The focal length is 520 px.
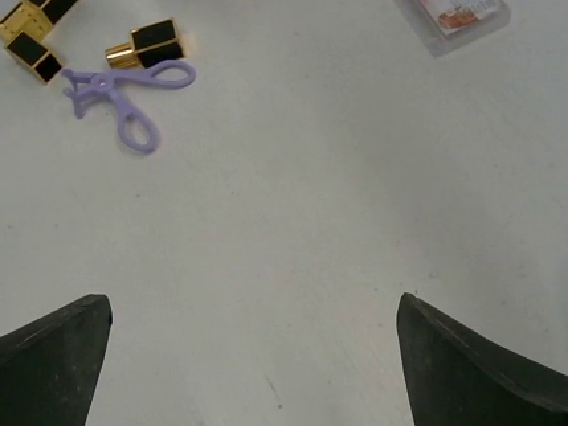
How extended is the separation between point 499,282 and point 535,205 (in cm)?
6.1

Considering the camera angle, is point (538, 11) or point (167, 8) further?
point (167, 8)

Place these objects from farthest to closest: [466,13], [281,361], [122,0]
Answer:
[122,0] → [466,13] → [281,361]

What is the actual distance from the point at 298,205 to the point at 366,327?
0.321ft

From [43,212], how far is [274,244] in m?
0.181

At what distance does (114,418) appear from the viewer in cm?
33.0

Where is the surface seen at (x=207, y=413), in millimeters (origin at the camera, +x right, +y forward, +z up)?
(-50, 325, -130)

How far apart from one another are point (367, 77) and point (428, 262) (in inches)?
5.97

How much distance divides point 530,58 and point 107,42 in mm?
336

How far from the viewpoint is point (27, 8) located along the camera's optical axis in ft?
1.448

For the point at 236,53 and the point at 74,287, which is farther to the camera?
the point at 236,53

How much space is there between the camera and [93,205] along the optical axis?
15.32 inches

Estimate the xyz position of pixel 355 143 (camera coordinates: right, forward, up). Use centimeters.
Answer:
(5.2, 38.6, 5.0)

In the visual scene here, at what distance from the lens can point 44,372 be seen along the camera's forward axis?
0.107 metres

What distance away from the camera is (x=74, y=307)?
0.424 ft

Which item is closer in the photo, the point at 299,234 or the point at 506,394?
the point at 506,394

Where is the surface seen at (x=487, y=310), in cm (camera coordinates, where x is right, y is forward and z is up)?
(13.2, 33.2, -6.3)

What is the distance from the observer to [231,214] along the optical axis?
1.230ft

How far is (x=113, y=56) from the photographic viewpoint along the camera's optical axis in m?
0.417

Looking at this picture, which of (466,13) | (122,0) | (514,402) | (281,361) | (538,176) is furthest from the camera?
(122,0)

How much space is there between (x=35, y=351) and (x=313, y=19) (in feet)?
1.257

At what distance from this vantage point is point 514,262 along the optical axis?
13.47 inches

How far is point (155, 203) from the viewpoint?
1.262 ft
